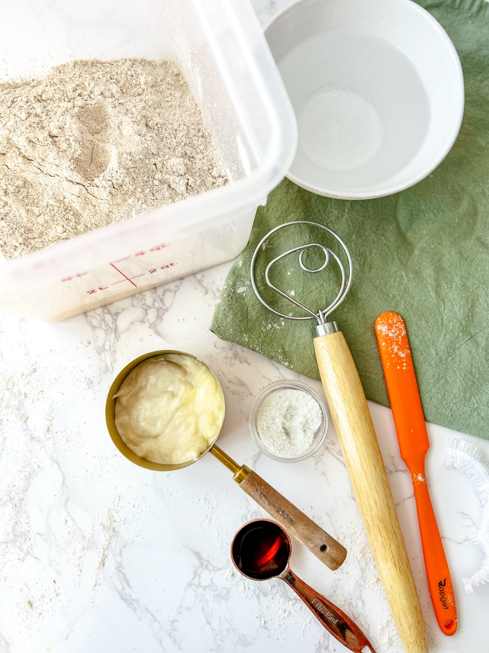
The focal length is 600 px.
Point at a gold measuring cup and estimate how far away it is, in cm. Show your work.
Position in the image: (240, 475)
Endpoints: (111, 387), (343, 557)
Size in the image = √((343 - 111)² + (557 - 387)²) = 288 px
Physical size ≈ 19.7 cm
Distance = focal length × physical size / size in the image = 600 × 19.7 / 288 = 41.0 cm
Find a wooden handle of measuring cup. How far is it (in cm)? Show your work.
Position in the image: (291, 518)
Endpoints: (238, 471), (342, 561)
Size in the image = √((342 - 238)² + (561 - 471)²) = 138 px
Physical size ≈ 9.4 cm
Distance = focal length × physical size / size in the image = 600 × 9.4 / 138 = 40.9 cm
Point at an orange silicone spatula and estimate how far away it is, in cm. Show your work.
Position in the image: (415, 457)
Endpoints: (389, 314), (448, 632)
Size in the image = √((448 - 389)² + (632 - 314)²) = 323 px
Physical size ≈ 23.8 cm
Distance = focal length × physical size / size in the image = 600 × 23.8 / 323 = 44.2 cm
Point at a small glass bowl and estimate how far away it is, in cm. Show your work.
Position in the image: (317, 435)
Endpoints: (266, 386), (311, 454)
Size in the image = √((311 - 266)² + (454 - 386)²) = 82 px
Physical size ≈ 6.0 cm
Distance = focal length × physical size / size in the image = 600 × 6.0 / 82 = 43.9 cm
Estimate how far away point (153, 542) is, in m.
0.444
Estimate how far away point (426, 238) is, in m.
0.459
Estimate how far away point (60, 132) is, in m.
0.404
